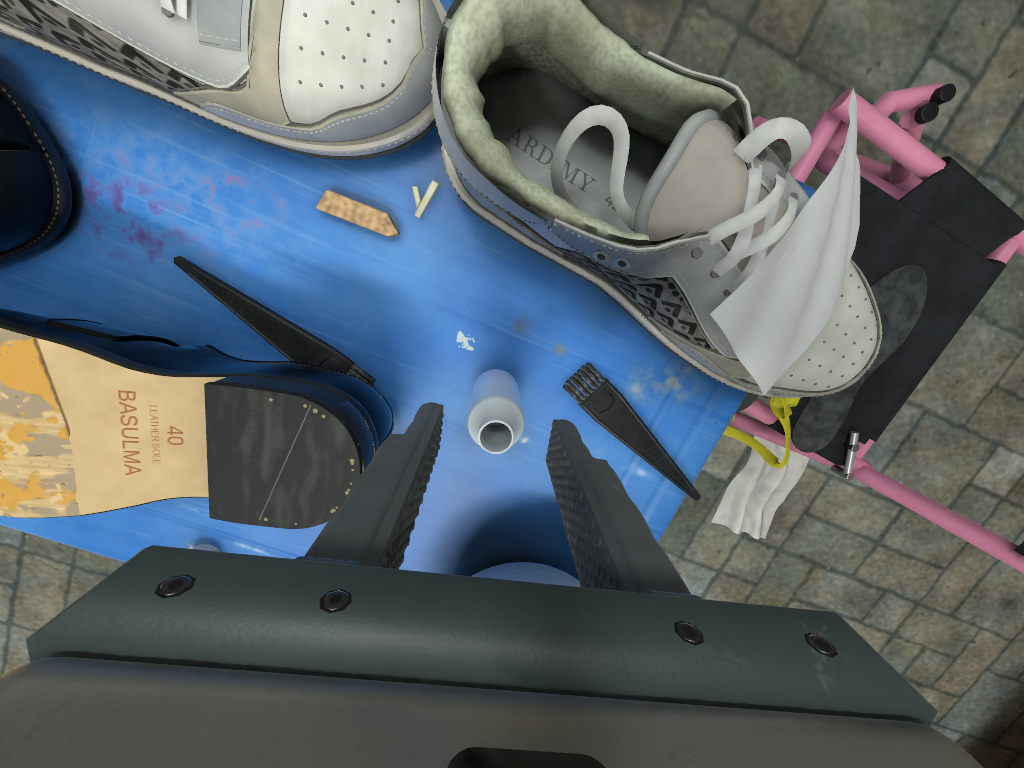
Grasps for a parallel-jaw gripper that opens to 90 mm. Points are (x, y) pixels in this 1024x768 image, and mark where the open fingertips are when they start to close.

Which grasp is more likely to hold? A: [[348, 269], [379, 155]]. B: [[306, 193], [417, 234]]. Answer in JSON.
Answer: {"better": "B", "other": "blocked"}

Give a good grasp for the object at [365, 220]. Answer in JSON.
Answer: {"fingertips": [[355, 245], [370, 186]]}

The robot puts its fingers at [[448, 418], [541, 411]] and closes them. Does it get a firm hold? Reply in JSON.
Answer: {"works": true}

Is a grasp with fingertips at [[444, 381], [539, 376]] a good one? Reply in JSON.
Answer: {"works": false, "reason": "slips"}

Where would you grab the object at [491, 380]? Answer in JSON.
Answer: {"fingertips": [[448, 410], [541, 411]]}

